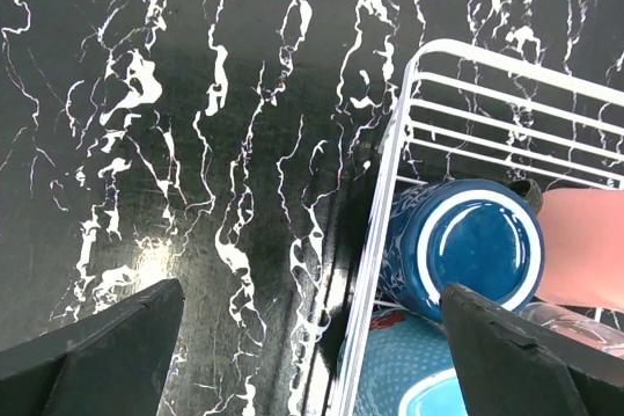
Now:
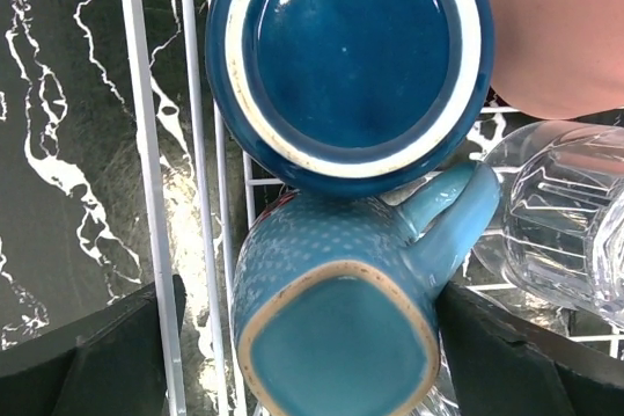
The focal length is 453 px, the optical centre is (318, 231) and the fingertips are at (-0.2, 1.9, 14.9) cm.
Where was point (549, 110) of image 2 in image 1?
[550, 297]
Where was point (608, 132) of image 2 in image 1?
[584, 321]
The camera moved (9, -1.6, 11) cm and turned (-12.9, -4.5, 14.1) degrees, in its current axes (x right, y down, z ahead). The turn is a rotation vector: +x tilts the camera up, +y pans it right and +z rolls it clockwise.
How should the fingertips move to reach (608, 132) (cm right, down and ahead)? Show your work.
Match in image 1: (584, 321)
Lens distortion: small, but there's too little parallax to triangulate reliably
Depth by eye ≈ 17.1 cm
Right of the camera ≈ 11.1 cm
Down from the camera ≈ -3.8 cm
From the fingertips = (right, down, depth) - fingertips = (11.1, -3.8, 17.1) - (-0.2, 1.9, 14.9) = (11.3, -5.7, 2.2) cm
Would closing now pinch that exact spot? no
